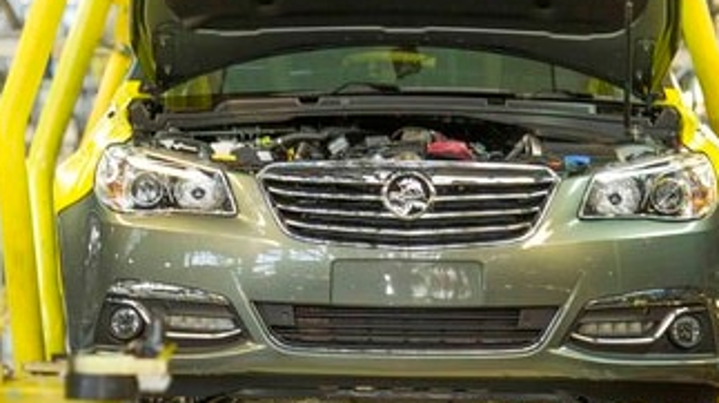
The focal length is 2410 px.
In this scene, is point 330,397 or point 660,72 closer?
point 330,397

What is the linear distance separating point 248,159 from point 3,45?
1142cm

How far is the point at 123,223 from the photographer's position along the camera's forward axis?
19.0ft

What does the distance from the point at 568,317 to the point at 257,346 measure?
2.43 ft

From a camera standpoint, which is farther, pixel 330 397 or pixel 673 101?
pixel 673 101

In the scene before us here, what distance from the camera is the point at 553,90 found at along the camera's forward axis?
6.73m

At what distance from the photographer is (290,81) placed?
6.71 m

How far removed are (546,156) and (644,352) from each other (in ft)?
1.82

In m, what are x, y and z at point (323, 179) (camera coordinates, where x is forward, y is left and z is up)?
(5.79, 0.09, 0.05)

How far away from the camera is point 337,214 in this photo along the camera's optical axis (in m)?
5.76

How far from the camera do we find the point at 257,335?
5.64 metres

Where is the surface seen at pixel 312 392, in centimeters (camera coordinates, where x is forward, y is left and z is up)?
(564, 11, -45)

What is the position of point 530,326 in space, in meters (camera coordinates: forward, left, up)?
(5.69, -0.41, -0.29)

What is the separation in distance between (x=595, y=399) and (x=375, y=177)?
751 mm

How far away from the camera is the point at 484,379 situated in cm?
566

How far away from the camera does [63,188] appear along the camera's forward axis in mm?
6147

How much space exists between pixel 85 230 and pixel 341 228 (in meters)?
0.65

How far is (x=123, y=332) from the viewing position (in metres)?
5.77

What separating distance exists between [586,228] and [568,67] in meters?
1.18

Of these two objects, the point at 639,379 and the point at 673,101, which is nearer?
the point at 639,379

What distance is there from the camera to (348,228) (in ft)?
18.9
